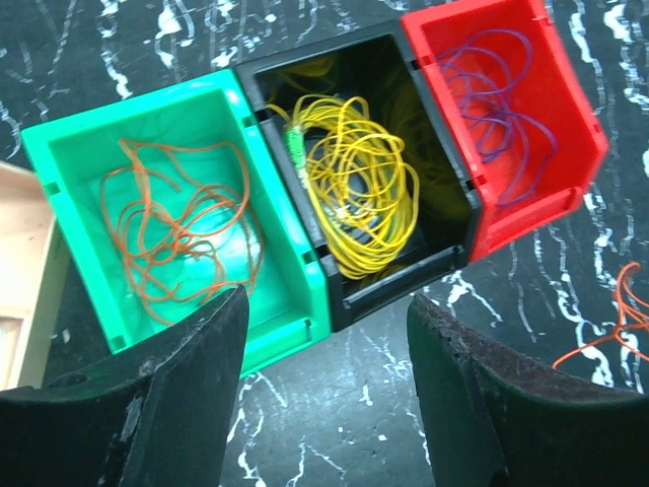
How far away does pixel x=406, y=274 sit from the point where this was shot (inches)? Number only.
12.2
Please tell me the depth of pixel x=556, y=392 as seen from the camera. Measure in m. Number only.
0.065
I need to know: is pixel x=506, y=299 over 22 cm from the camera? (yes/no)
yes
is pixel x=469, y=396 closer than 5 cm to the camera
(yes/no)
no
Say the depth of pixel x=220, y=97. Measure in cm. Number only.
27.0
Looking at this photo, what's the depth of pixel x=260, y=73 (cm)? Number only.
26.8
